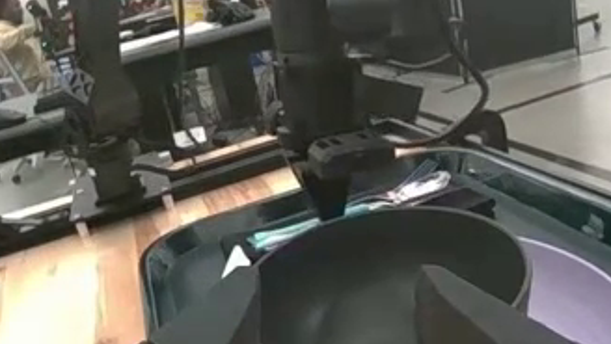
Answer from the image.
Q: Camera distance of pixel [408, 276]? (in inches) No need to be exact. Spell it out.
A: Fifteen inches.
Q: What's nearer the camera in this picture, pixel [231, 75] or pixel [58, 324]?
A: Pixel [58, 324].
Q: Tell me the distance from the viewpoint to pixel [84, 92]. (in inches) No need to be exact. Spell it out.
A: Twenty-six inches.
Q: What depth does the camera see pixel [174, 214] at? (in inches) No need to be exact. Spell it out.
A: Twenty-eight inches.
Q: what depth is pixel [334, 294] at
(in inches) No need to be exact. Spell it out.
A: Fifteen inches.
Q: What depth does the camera see pixel [427, 298] at? (in inches) No need to be exact. Spell it out.
A: Four inches.
Q: Let me check the distance from pixel [408, 276] to pixel [174, 214]. (in inches) No need to be exact. Spell it out.
A: Sixteen inches.
